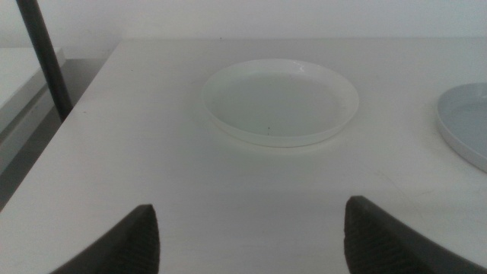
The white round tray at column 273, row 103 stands 1.7cm high.
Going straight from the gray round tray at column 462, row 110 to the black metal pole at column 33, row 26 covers 47.9cm.
